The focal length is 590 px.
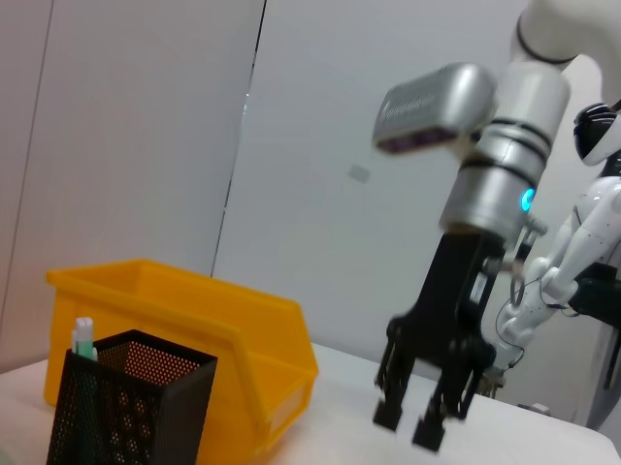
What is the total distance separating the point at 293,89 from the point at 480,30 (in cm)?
27.5

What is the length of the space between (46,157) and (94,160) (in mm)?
68

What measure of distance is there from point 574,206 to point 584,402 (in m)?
0.70

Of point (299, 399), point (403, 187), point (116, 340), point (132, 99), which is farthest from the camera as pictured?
point (403, 187)

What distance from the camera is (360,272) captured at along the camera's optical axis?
2.877 feet

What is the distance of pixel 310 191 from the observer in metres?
0.89

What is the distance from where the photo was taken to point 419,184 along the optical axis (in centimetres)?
84.9

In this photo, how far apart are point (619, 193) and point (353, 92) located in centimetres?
128.3

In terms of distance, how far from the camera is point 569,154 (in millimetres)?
2498

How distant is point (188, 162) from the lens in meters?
0.80

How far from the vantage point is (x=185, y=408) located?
379 mm

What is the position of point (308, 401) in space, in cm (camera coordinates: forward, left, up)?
(55.8, -0.4, -15.8)

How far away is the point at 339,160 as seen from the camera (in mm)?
876

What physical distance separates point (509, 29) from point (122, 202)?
560 millimetres

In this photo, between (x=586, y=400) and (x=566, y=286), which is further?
(x=586, y=400)

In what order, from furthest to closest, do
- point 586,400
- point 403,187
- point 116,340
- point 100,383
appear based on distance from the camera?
point 586,400, point 403,187, point 116,340, point 100,383

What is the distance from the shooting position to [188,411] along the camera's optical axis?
15.10 inches

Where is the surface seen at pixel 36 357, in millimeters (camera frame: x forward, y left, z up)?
(617, 276, -128)

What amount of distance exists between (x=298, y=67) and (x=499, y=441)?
1.888 feet

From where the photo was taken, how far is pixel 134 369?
0.43 metres

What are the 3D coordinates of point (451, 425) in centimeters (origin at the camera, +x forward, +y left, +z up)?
(67.6, -16.8, -21.7)

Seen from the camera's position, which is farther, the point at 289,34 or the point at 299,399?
the point at 289,34

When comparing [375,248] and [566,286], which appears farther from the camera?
[566,286]
